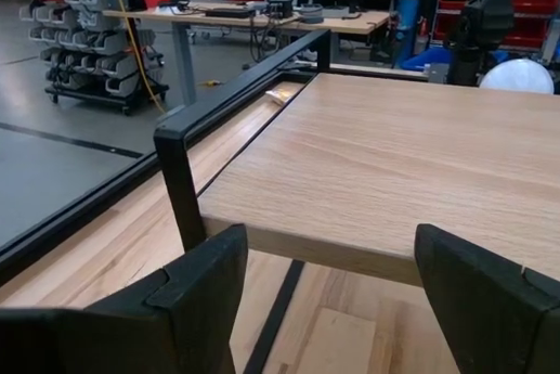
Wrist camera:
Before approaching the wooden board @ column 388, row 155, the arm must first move 0.033 meters to the right and 0.007 meters up.
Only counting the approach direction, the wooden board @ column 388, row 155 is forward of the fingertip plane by 0.075 meters.
